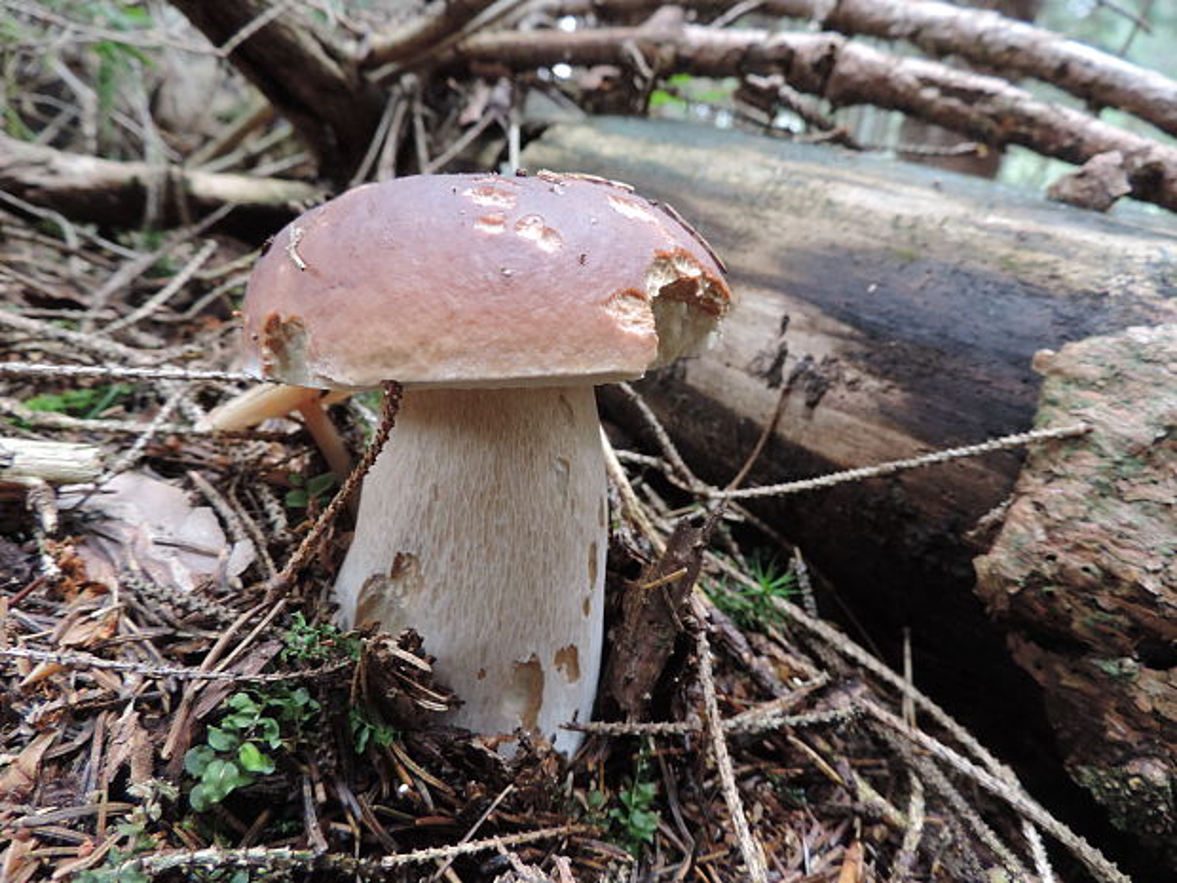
1. What length does the mushroom cap near [479, 287] have (millimeters)?
102
2. Compared to 200 mm, is the mushroom near [483, 407] wider? True or false?
False
3. So which is further, the small green plant near [247, 741] or the dead leaf near [154, 534]?
dead leaf
4. Estimate the camera's range to the mushroom cap near [479, 287]. Measure in millimeters.
170
5. distance from camera to the mushroom near [483, 407] (millimeters)?
208
